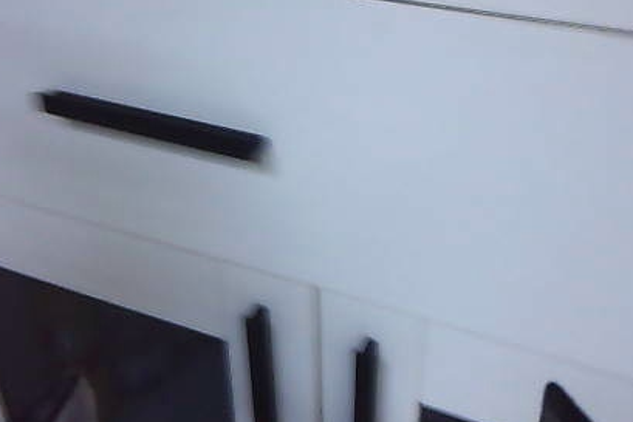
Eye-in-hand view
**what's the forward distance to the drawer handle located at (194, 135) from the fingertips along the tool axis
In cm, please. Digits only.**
26.9

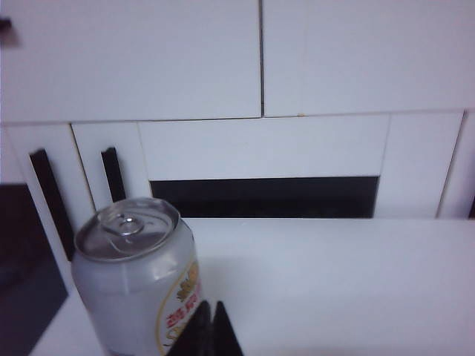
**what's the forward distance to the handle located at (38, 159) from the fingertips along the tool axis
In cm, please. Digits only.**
25.0

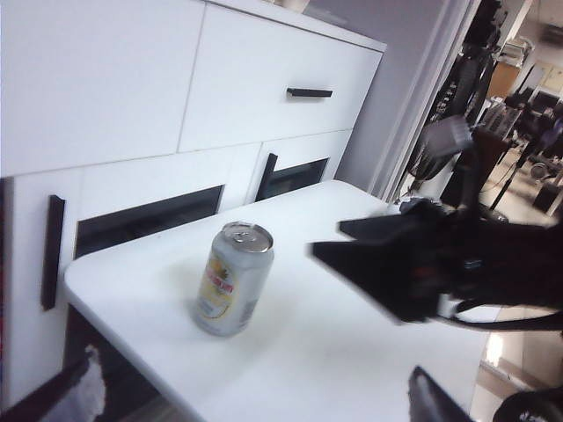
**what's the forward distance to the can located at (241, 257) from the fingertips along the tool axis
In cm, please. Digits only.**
25.2

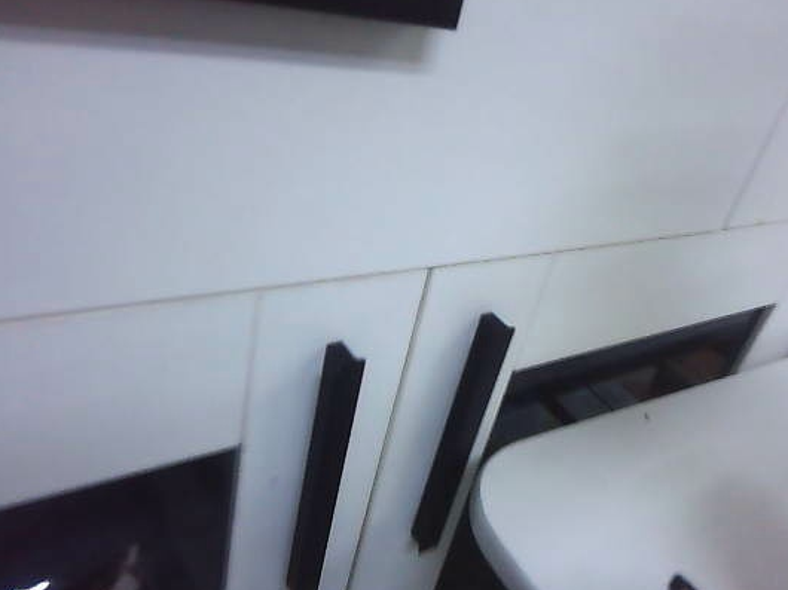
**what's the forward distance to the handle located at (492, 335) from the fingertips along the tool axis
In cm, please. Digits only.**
19.7

